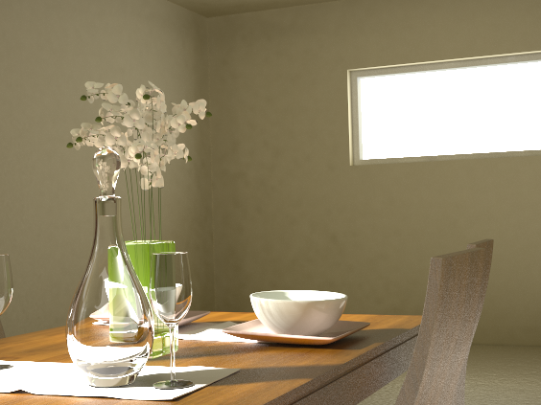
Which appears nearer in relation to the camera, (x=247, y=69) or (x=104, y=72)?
(x=104, y=72)

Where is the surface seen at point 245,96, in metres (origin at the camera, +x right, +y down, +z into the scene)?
(-0.23, -0.98, 7.85)

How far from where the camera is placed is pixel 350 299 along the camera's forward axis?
7415mm

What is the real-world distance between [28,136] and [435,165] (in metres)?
3.33

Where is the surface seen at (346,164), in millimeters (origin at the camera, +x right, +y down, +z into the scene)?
(669, -336, 7439)

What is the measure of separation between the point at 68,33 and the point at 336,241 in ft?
9.51

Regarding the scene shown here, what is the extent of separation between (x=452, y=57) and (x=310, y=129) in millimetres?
1387

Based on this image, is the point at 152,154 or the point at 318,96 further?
the point at 318,96

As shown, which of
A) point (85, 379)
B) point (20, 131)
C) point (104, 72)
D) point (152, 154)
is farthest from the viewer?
point (104, 72)

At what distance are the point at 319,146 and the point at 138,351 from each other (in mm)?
6134

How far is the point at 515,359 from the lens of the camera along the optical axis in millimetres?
6216

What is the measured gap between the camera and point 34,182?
5688 mm

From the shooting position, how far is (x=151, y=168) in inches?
72.6

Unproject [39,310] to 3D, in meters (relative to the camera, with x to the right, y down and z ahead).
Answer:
(-1.53, 0.72, 5.69)

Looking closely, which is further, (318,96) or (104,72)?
(318,96)

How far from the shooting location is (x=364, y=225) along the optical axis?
737cm

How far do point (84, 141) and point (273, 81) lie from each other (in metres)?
5.99

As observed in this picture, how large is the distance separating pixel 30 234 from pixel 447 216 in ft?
11.1

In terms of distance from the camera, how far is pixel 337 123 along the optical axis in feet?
24.5

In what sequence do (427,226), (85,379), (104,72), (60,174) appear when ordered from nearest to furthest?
(85,379) < (60,174) < (104,72) < (427,226)

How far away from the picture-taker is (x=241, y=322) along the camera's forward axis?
244 centimetres

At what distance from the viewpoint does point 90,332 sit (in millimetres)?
1463

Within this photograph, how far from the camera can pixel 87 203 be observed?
6219 millimetres
